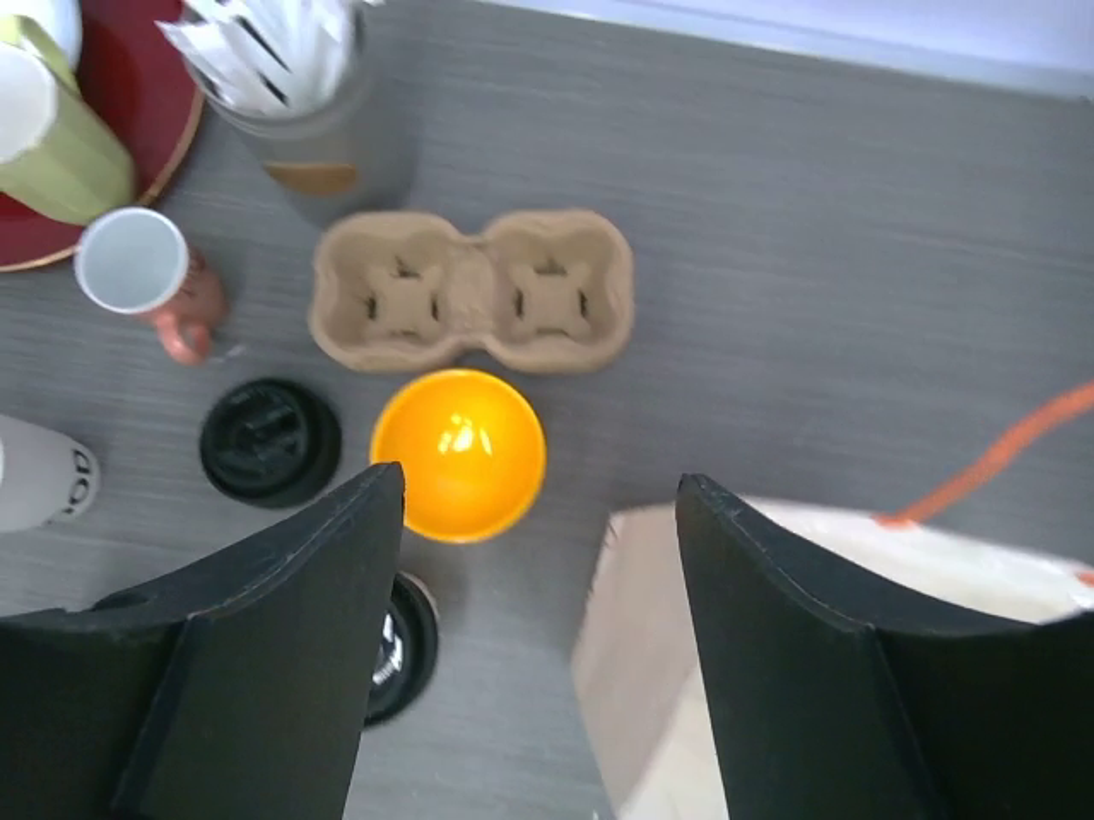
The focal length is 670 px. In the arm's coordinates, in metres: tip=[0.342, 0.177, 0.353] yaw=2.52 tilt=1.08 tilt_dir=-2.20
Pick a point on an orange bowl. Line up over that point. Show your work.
Orange bowl: pixel (462, 431)
Going straight down, the gripper lands at: (540, 532)
Error right in the image: about -0.054 m
Error up in the image: about 0.068 m
Image right, in the arm's axes = (cos(yaw), sin(yaw)) = (cos(2.52), sin(2.52)) = (-0.813, 0.582)
Image up, in the arm's axes = (-sin(yaw), cos(yaw)) = (-0.582, -0.813)
Move = error right * image right + error up * image up = -0.054 * (-0.813, 0.582) + 0.068 * (-0.582, -0.813) = (0.004, -0.087) m
New position = tip + move = (0.342, 0.177) + (0.004, -0.087) = (0.346, 0.090) m
Length of the move = sqrt(0.004^2 + (-0.087)^2) = 0.087 m
Lined up before the move (within 0.02 m)? 0.087 >= 0.02, so no
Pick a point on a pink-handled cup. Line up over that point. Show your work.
Pink-handled cup: pixel (139, 269)
Going straight down, the gripper lands at: (540, 532)
Error right in the image: about -0.280 m
Error up in the image: about 0.177 m
Image right, in the arm's axes = (cos(yaw), sin(yaw)) = (cos(2.52), sin(2.52)) = (-0.813, 0.582)
Image up, in the arm's axes = (-sin(yaw), cos(yaw)) = (-0.582, -0.813)
Move = error right * image right + error up * image up = -0.280 * (-0.813, 0.582) + 0.177 * (-0.582, -0.813) = (0.125, -0.307) m
New position = tip + move = (0.342, 0.177) + (0.125, -0.307) = (0.467, -0.130) m
Length of the move = sqrt(0.125^2 + (-0.307)^2) = 0.331 m
Lined up before the move (within 0.02 m)? 0.331 >= 0.02, so no
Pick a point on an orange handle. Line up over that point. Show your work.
Orange handle: pixel (192, 351)
Going straight down, the gripper lands at: (540, 532)
Error right in the image: about -0.228 m
Error up in the image: about 0.114 m
Image right, in the arm's axes = (cos(yaw), sin(yaw)) = (cos(2.52), sin(2.52)) = (-0.813, 0.582)
Image up, in the arm's axes = (-sin(yaw), cos(yaw)) = (-0.582, -0.813)
Move = error right * image right + error up * image up = -0.228 * (-0.813, 0.582) + 0.114 * (-0.582, -0.813) = (0.119, -0.225) m
New position = tip + move = (0.342, 0.177) + (0.119, -0.225) = (0.461, -0.048) m
Length of the move = sqrt(0.119^2 + (-0.225)^2) = 0.255 m
Lined up before the move (within 0.02 m)? 0.255 >= 0.02, so no
